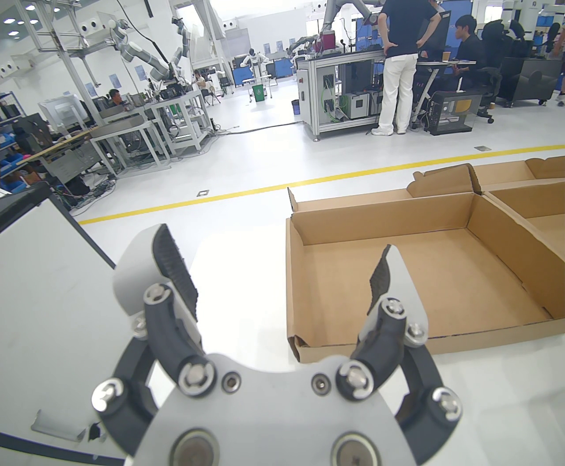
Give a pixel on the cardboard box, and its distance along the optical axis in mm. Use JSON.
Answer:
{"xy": [419, 273], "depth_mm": 308}

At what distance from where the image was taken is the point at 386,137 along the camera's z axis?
8.540 feet

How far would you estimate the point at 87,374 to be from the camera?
1.219 ft

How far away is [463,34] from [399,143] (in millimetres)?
1515

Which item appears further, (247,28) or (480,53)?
(247,28)

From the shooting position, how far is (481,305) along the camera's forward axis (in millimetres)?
252

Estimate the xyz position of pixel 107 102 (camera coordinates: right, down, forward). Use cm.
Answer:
(-295.2, -234.0, 346.8)

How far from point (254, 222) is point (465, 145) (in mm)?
2421

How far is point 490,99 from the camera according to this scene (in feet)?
8.116

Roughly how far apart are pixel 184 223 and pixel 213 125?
9.127 feet

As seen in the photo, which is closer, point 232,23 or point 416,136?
point 416,136

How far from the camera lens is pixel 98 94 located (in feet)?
11.705

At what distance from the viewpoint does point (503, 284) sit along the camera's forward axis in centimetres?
26.3

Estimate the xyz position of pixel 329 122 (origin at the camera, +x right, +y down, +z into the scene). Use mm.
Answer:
(756, -1562, 2880)

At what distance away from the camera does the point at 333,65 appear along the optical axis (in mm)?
2474

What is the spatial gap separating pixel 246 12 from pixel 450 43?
4.713 m

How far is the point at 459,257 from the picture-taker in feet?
1.028
